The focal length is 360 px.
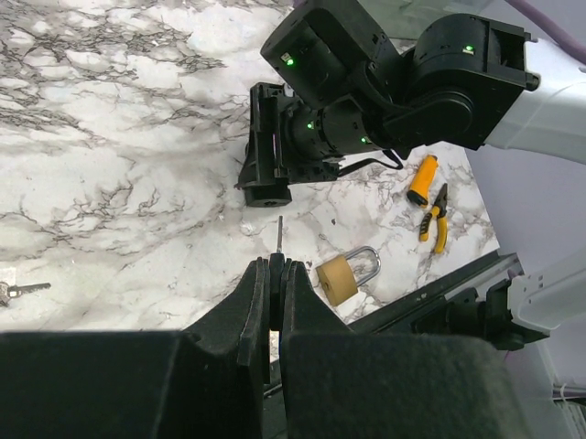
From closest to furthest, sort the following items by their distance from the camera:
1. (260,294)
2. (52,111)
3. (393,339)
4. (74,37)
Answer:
(393,339), (260,294), (52,111), (74,37)

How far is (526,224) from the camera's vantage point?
0.76m

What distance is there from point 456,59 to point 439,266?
0.47 metres

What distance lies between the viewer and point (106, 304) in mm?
327

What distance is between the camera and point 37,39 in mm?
351

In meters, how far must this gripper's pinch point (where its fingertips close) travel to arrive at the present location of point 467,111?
0.16

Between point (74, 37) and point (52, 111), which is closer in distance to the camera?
point (52, 111)

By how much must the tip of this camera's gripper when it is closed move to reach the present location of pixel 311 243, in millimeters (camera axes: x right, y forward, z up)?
(28, 332, -8)

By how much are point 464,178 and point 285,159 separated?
55.3 cm

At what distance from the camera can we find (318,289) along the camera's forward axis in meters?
0.47

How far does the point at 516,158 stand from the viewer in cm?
75.0

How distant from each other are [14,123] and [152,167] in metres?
0.12

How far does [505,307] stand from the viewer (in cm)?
49.4

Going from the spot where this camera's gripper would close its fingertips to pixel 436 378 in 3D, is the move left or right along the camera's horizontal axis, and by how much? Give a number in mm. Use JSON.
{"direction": "right", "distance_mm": 19}

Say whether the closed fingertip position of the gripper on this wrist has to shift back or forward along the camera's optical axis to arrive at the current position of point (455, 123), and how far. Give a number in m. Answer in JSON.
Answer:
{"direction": "forward", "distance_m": 0.081}

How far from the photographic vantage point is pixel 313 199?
1.652 ft

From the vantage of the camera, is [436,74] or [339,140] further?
[339,140]

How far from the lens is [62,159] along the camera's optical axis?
1.104 feet

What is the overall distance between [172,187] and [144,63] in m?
0.15

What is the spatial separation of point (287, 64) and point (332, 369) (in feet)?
0.83

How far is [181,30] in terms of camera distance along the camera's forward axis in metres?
0.45

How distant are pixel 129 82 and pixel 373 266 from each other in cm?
39.7

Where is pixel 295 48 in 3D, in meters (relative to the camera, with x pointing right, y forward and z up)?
(-0.001, 0.244, 0.120)

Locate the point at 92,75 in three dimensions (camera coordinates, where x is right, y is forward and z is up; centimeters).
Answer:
(-21.3, 37.2, 15.6)

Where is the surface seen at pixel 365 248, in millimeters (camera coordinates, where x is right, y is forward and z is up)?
(101, 523, -35)

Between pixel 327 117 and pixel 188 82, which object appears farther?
pixel 188 82

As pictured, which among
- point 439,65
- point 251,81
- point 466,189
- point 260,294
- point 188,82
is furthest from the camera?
point 466,189
